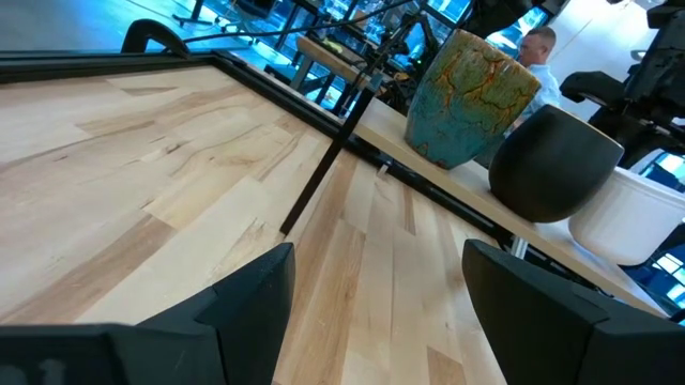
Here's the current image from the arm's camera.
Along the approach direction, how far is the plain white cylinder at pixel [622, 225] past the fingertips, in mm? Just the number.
239
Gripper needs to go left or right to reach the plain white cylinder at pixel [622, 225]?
right
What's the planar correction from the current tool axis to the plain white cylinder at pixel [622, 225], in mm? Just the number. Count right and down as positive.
[285, 100]
